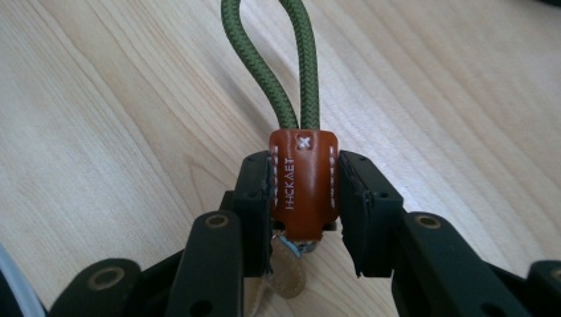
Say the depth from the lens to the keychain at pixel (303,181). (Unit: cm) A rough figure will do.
It's roughly 10 cm from the lens.
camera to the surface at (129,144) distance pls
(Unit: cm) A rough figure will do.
Maybe 15 cm.
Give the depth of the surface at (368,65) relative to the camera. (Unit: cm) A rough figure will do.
About 15 cm.
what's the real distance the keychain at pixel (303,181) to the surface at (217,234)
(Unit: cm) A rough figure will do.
Roughly 4 cm.
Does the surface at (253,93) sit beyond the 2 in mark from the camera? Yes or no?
Yes
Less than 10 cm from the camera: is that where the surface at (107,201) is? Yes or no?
No
